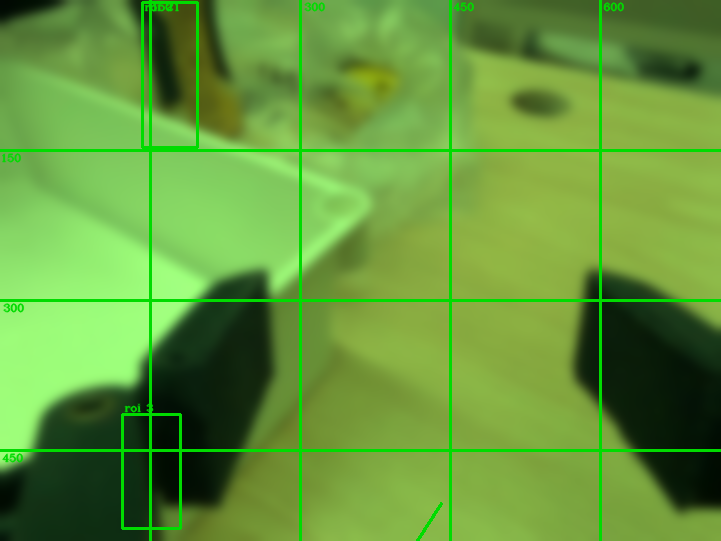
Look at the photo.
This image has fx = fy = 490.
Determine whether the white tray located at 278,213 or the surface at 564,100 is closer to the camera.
The white tray located at 278,213
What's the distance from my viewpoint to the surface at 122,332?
23.9 cm
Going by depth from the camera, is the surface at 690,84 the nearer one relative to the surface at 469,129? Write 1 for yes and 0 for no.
0
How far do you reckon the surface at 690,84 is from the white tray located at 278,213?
209.3 cm
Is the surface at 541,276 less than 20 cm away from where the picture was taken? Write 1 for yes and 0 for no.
0
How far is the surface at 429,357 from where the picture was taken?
22.4 cm
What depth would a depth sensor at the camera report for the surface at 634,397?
8.2 cm
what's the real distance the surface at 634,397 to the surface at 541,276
18.4 cm
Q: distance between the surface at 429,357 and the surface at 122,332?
14.6 cm
